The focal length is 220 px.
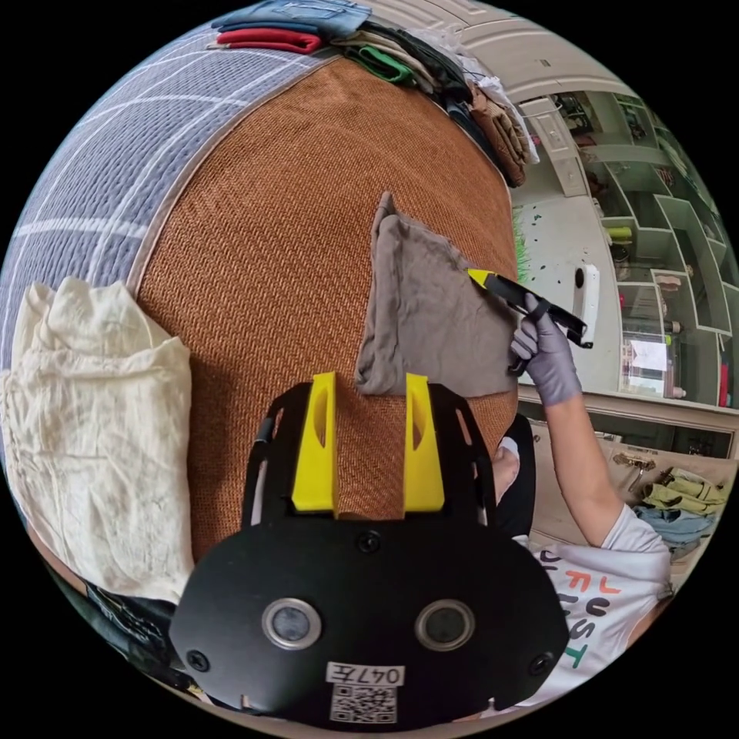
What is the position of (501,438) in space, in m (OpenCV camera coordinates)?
(0.544, 0.260, 0.786)

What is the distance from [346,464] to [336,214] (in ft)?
1.51

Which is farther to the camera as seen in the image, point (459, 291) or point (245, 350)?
point (459, 291)

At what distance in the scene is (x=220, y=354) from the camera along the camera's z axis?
0.25 m

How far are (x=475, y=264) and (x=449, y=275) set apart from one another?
0.19 metres

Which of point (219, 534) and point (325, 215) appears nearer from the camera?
point (219, 534)

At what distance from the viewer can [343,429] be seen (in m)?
0.38

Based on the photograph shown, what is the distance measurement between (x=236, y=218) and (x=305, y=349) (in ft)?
0.77

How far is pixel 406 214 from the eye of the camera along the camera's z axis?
0.43 metres

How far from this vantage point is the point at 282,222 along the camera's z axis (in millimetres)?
272

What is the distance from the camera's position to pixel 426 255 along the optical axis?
44.6 centimetres

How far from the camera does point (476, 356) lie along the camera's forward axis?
0.59 meters

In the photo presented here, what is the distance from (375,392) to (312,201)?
0.36m

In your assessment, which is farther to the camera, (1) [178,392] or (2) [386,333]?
(2) [386,333]

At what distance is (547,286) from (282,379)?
2963 millimetres

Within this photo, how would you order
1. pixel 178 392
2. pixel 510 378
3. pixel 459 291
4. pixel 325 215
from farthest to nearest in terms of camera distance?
pixel 510 378, pixel 459 291, pixel 325 215, pixel 178 392

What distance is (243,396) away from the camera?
0.28 meters

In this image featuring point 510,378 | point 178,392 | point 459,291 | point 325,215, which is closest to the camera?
point 178,392

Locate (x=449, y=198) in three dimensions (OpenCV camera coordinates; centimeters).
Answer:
(24.8, -56.1, 52.3)

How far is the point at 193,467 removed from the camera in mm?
228

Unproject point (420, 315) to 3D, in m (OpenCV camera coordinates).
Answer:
(0.103, -0.124, 0.431)

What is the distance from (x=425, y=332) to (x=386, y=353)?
11.9 centimetres

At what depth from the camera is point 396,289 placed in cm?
37.3
